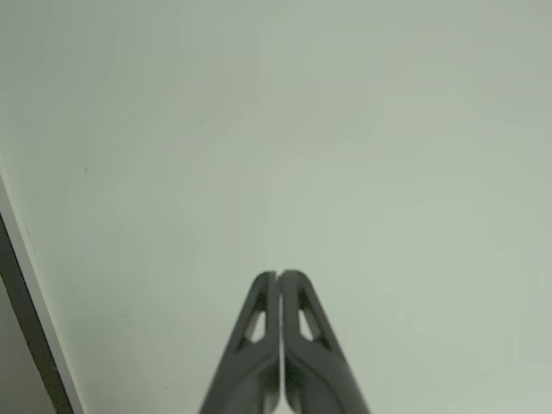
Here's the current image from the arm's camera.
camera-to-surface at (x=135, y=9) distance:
22.7 inches
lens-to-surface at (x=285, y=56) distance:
23.6 inches
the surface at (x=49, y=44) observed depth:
23.4 inches
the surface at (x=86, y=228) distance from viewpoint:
28.3 inches
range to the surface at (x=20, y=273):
29.4 inches
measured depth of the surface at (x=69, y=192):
27.2 inches
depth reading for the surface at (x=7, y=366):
30.2 inches
